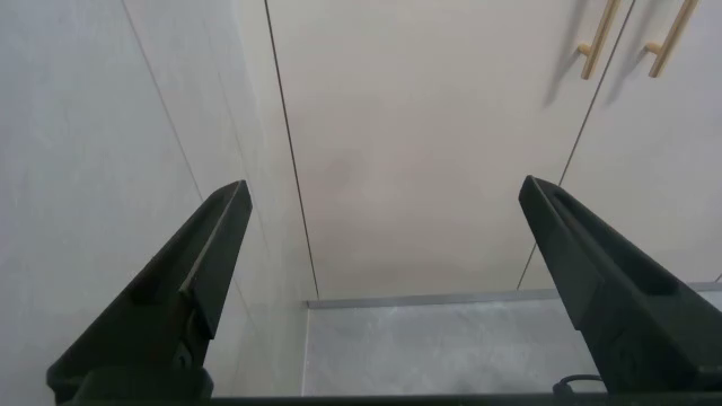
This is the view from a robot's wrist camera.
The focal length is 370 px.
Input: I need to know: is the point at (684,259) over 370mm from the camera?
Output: yes
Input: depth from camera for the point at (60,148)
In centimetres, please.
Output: That's 14.4cm.
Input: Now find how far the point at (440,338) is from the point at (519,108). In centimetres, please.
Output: 49.5cm or so.
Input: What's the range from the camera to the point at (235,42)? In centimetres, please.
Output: It's 37.2cm away.
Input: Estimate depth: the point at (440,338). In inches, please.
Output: Approximately 29.8in.
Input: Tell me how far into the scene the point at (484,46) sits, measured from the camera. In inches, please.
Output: Its depth is about 16.4in.
